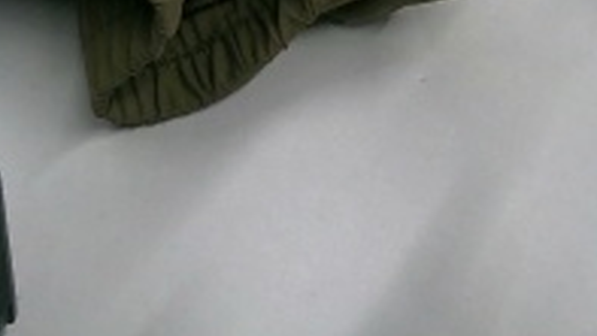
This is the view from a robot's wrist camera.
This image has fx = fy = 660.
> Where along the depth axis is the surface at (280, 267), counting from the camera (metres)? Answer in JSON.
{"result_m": 0.146}
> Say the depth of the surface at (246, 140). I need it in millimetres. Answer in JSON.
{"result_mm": 163}
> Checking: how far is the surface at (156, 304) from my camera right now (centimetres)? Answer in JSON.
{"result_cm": 13.5}
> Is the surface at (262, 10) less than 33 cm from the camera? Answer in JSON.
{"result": true}
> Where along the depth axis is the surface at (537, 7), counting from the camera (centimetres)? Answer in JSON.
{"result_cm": 21.9}
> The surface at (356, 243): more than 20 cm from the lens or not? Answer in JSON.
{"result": false}
